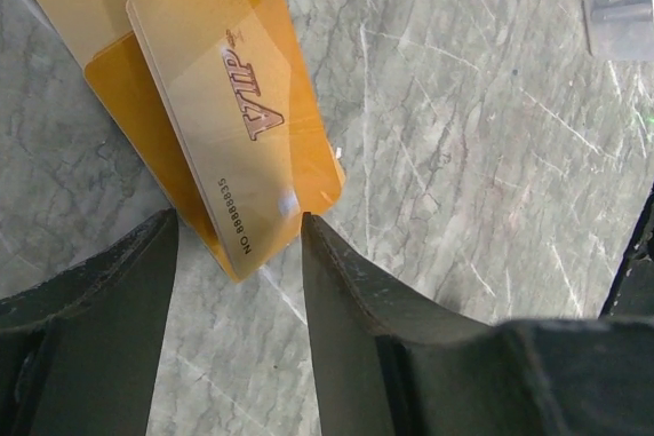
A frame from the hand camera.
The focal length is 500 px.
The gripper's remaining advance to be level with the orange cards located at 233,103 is 25 mm.
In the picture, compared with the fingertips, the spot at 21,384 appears lower.
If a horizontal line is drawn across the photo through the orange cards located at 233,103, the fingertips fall below it.
